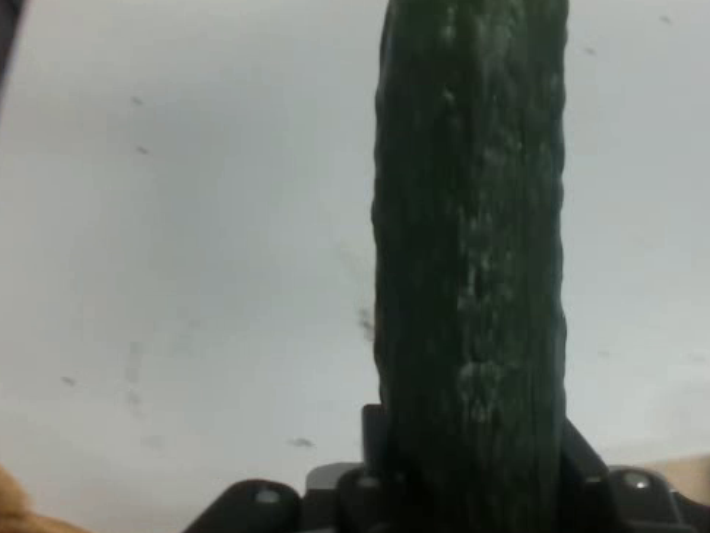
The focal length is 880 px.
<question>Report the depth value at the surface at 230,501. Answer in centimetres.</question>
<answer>12.7 centimetres.</answer>
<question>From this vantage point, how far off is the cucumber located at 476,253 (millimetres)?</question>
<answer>137 millimetres.</answer>
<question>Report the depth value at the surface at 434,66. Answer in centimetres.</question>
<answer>13.8 centimetres.</answer>
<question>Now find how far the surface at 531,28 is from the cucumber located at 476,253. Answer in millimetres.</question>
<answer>36 millimetres.</answer>
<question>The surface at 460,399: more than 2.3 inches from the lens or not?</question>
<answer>Yes.</answer>
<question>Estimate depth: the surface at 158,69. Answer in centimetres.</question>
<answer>49.1 centimetres.</answer>
